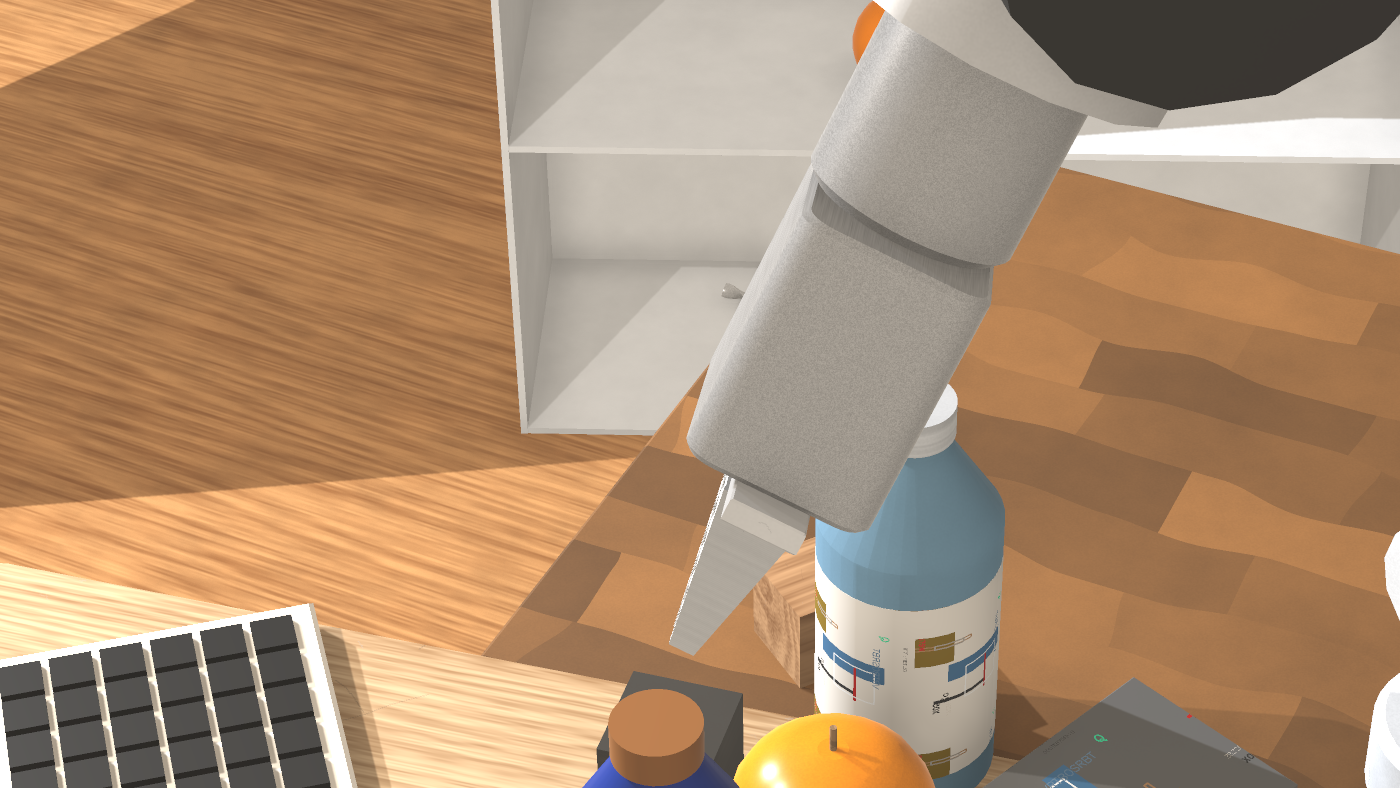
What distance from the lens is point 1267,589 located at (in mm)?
1276

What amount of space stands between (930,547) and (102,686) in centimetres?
32.6

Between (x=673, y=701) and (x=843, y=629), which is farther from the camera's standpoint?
(x=843, y=629)

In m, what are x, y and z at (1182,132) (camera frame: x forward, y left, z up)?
(2.458, -0.361, 0.195)

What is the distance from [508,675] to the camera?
1245 millimetres

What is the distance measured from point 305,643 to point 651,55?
136.5 centimetres

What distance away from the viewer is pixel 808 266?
0.728 m

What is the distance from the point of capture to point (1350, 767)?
3.940 ft

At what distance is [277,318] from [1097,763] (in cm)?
168.2

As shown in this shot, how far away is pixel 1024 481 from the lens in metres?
1.329

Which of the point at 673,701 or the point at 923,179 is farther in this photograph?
the point at 673,701

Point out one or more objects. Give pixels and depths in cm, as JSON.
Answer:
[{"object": "bottle", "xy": [918, 608], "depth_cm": 112.4}]

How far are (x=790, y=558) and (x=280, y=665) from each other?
195mm

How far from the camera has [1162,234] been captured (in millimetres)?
1459

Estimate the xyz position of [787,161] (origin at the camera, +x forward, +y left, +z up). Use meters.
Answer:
(2.734, -0.073, 0.193)

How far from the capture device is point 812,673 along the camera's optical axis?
4.059 ft

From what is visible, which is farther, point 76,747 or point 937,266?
point 76,747

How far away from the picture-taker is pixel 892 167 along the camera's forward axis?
730mm
